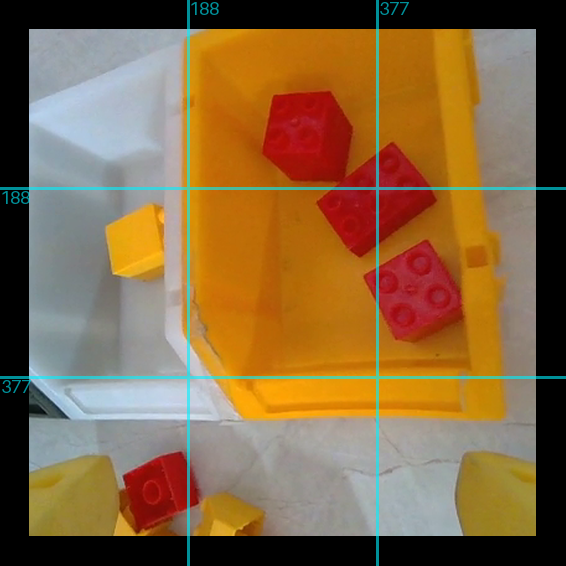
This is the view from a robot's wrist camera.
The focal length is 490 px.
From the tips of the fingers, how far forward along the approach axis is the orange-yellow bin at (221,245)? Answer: It's 14.6 centimeters.
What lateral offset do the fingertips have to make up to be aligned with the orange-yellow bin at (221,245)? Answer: Looks like 2.8 centimeters to the left.
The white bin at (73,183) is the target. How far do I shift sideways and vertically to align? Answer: Roughly 13.1 centimeters to the left and 0.1 centimeters up.
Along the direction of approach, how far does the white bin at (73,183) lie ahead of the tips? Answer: 23.6 centimeters ahead.
